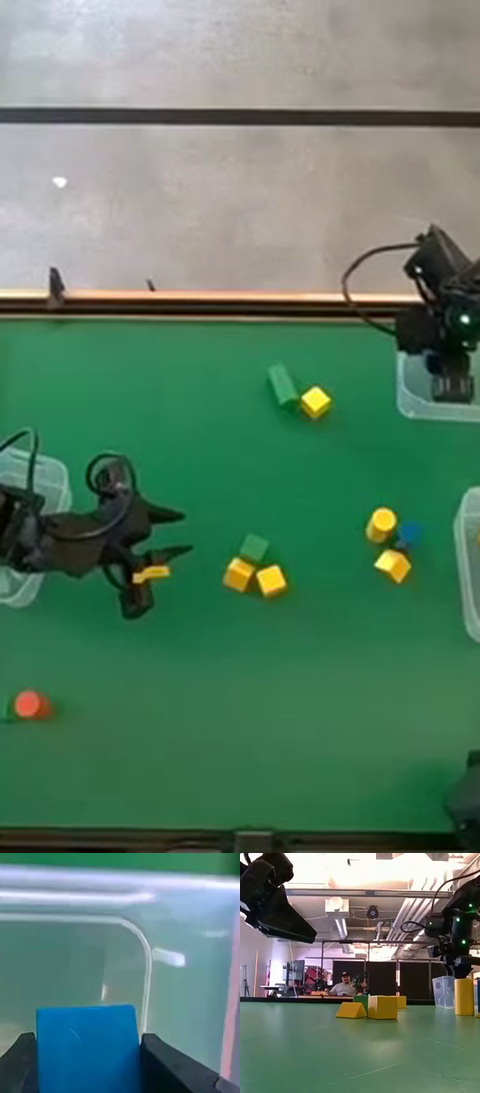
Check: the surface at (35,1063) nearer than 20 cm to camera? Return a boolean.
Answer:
true
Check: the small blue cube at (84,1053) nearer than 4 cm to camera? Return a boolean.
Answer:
false
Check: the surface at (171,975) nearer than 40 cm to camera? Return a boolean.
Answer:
true
